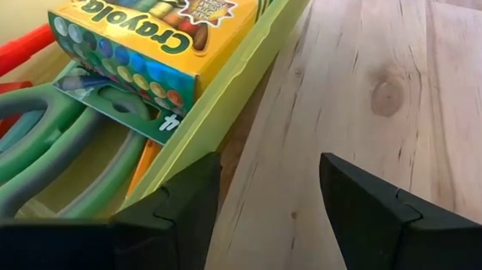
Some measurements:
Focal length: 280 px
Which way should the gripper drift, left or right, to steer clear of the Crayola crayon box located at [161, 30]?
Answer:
right
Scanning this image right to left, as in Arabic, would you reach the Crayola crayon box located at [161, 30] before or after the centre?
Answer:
after
